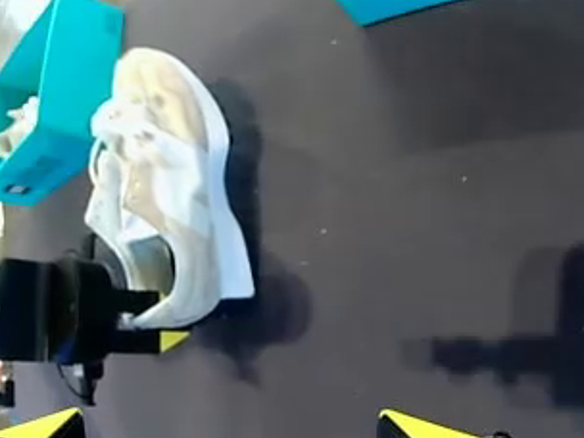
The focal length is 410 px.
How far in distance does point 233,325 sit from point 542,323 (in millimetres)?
296

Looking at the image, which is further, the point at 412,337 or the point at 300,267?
the point at 300,267

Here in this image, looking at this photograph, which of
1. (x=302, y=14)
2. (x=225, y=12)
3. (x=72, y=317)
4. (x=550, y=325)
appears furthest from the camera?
(x=225, y=12)

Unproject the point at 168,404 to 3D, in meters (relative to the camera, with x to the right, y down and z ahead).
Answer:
(-0.149, 0.227, 0.442)

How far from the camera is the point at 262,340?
38.3cm

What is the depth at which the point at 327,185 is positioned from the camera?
1.212 ft

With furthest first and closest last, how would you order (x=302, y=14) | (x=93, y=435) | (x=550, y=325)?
(x=93, y=435) → (x=302, y=14) → (x=550, y=325)

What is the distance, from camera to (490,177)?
11.41 inches

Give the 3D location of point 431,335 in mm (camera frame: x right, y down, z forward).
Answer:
(112, 88, 297)

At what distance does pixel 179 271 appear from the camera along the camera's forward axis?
0.327 metres

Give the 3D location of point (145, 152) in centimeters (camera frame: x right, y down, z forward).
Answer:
(-12.3, -5.9, 32.6)

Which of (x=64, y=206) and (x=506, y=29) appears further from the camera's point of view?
(x=64, y=206)

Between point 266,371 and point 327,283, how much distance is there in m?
0.109

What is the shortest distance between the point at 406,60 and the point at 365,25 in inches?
2.41

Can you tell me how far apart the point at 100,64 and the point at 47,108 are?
0.470 ft

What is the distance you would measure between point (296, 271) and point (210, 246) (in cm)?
8.4

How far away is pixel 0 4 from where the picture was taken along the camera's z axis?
4460 millimetres

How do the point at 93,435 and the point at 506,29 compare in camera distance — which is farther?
the point at 93,435

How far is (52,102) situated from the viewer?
1.617ft

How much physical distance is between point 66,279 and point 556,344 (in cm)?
34.0

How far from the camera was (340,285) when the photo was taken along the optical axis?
13.69 inches

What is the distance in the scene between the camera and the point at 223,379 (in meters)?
0.401

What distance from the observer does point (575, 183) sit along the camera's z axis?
251 millimetres
